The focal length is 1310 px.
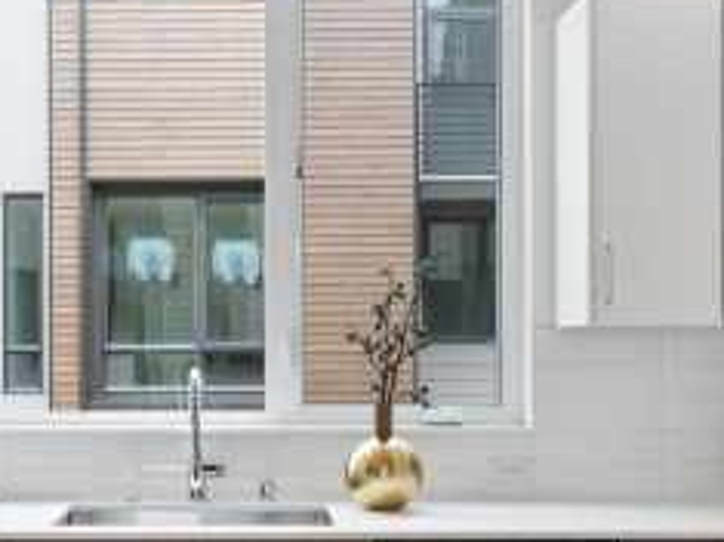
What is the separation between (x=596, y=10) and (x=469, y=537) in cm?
143

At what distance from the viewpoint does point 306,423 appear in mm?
3884

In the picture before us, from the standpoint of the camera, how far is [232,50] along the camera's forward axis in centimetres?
399

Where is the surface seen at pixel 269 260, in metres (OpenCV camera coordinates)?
(-0.28, -0.03, 3.92)

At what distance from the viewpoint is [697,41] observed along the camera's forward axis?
3633mm

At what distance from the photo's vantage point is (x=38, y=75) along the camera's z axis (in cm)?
393

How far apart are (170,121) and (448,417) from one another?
1.21 meters

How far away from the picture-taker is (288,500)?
12.3ft

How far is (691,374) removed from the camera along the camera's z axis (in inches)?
154

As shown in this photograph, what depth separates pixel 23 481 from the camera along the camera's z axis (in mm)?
3689

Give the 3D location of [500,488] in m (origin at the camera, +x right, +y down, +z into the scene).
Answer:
(0.39, 0.63, 3.85)

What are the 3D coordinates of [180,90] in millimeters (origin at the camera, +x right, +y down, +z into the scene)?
(-550, -544, 3956)

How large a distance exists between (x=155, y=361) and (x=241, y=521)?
60 centimetres

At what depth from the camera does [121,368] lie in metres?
3.90

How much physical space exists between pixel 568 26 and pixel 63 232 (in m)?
1.57

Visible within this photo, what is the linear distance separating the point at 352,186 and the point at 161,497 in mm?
1088

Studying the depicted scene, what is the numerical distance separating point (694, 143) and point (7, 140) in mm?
1956

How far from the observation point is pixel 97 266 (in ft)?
12.8
